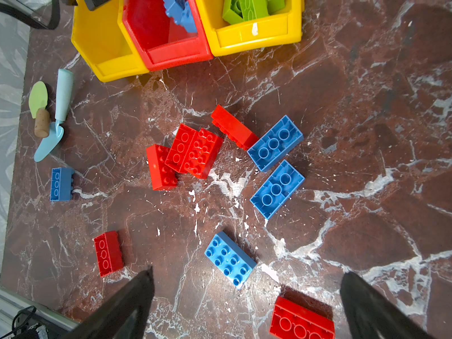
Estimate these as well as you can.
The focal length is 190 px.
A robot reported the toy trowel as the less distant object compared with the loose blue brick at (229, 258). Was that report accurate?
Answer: no
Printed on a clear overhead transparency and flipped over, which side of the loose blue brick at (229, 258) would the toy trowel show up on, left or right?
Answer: right
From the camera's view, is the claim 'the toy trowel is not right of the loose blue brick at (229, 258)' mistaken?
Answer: no
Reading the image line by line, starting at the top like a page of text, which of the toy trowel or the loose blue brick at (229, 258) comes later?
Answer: the loose blue brick
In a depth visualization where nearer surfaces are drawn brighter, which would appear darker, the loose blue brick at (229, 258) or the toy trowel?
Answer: the toy trowel
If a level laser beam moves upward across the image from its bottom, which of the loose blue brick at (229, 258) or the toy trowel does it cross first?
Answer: the loose blue brick
